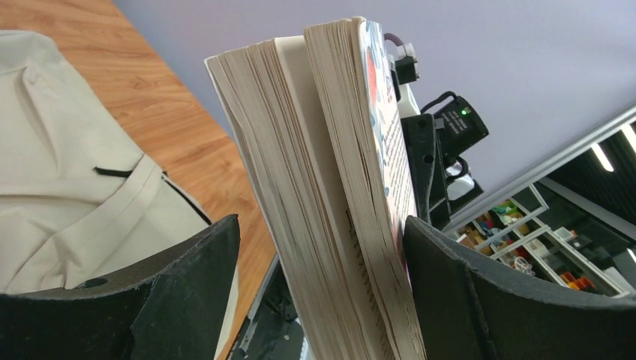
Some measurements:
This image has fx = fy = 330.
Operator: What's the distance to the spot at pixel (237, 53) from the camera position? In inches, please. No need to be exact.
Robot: Approximately 4 in.
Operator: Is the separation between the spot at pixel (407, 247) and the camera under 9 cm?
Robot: Nope.
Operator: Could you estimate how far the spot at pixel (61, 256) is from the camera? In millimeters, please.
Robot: Approximately 262 mm.
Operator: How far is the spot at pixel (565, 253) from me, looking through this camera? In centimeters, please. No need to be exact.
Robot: Approximately 395 cm.
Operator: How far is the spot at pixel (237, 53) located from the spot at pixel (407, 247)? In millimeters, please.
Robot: Approximately 102 mm.
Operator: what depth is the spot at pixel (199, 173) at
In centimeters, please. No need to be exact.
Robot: Approximately 62 cm.
